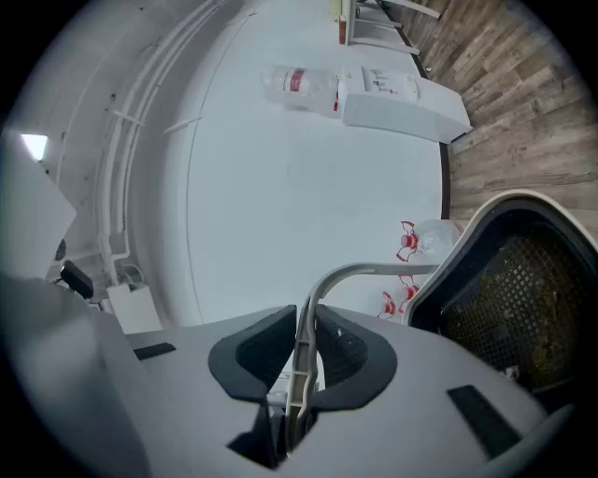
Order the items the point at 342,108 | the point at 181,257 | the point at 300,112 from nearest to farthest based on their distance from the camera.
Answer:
the point at 342,108, the point at 300,112, the point at 181,257

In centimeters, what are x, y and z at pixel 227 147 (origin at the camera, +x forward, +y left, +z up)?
(88.1, 56.3, 67.0)

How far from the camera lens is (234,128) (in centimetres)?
85.8

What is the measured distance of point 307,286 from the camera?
89.0cm

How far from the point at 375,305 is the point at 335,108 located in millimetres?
1285

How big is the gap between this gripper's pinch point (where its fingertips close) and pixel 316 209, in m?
0.768

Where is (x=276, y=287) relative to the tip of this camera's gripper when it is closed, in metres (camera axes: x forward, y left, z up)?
(0.817, 0.174, -0.288)

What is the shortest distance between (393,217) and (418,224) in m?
0.158

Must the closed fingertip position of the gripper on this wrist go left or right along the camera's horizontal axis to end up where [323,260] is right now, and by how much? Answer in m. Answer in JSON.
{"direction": "right", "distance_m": 0.137}

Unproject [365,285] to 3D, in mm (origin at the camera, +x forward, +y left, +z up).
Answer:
(821, -397, -303)

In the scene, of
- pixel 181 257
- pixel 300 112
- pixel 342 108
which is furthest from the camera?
pixel 181 257

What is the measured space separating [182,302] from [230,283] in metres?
0.765

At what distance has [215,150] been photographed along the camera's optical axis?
2.944ft

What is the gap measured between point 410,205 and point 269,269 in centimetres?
100.6

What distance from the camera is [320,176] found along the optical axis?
81.5 cm

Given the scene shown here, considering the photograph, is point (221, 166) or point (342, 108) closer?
point (342, 108)

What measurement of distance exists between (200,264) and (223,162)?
833 millimetres

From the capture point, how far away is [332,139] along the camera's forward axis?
782 mm

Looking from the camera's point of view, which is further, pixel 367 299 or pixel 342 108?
pixel 367 299

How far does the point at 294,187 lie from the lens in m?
0.842

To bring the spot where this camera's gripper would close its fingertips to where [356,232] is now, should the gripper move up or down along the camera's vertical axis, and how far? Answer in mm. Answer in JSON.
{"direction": "up", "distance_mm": 79}

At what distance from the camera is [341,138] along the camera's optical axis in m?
0.774

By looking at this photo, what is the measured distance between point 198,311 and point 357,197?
166.1cm

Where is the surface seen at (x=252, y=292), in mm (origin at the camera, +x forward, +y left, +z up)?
(956, 363, -404)

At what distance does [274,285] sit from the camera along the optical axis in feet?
3.031

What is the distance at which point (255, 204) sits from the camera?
2.916 ft

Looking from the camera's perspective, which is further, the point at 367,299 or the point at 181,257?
the point at 181,257
